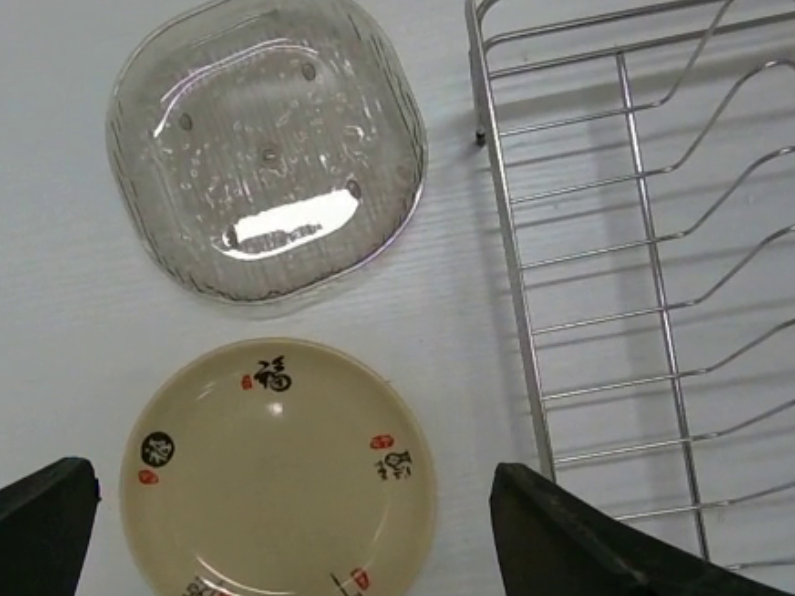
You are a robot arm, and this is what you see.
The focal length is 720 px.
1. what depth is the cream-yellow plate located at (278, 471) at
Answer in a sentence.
The camera sees the cream-yellow plate located at (278, 471) at a depth of 353 millimeters.
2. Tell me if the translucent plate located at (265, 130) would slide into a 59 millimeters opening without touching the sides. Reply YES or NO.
NO
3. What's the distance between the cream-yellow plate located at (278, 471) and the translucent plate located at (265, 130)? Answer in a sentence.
The cream-yellow plate located at (278, 471) and the translucent plate located at (265, 130) sit about 167 millimeters from each other.
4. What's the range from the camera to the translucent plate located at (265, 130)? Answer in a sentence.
From the lens, the translucent plate located at (265, 130) is about 350 millimeters away.
